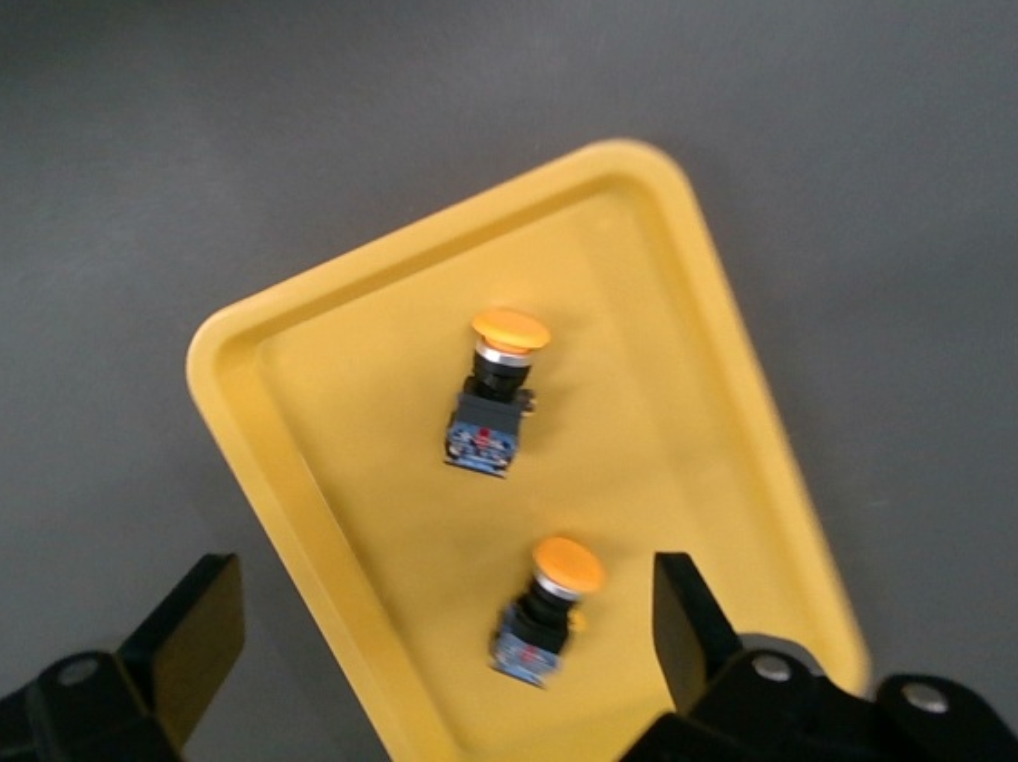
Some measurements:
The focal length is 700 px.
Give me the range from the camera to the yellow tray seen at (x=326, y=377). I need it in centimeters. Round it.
38
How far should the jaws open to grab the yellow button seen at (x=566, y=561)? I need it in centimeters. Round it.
4
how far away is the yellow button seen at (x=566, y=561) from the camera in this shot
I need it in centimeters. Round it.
37
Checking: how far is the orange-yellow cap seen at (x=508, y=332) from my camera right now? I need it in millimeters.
333
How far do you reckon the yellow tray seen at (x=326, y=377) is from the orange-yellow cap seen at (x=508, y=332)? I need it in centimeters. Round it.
11
